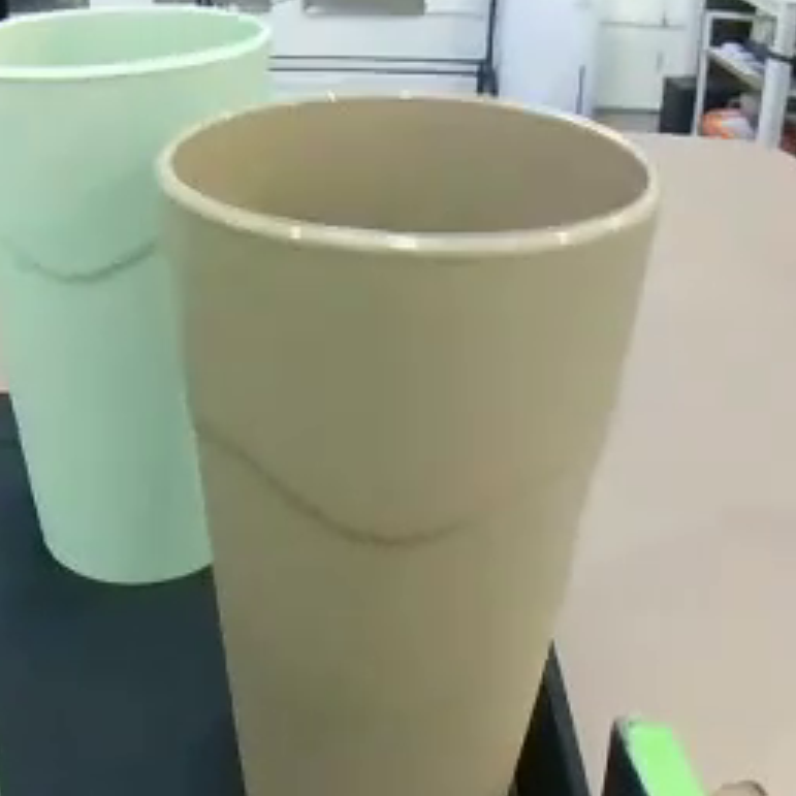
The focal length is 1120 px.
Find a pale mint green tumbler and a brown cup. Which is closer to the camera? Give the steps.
Pale mint green tumbler: pixel (72, 100), depth ~ 24.4 cm
Brown cup: pixel (410, 271), depth ~ 15.1 cm
Depths: 15.1 < 24.4
Answer: brown cup
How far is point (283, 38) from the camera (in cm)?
376.5
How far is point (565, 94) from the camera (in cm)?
373.7
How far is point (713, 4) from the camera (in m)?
3.173
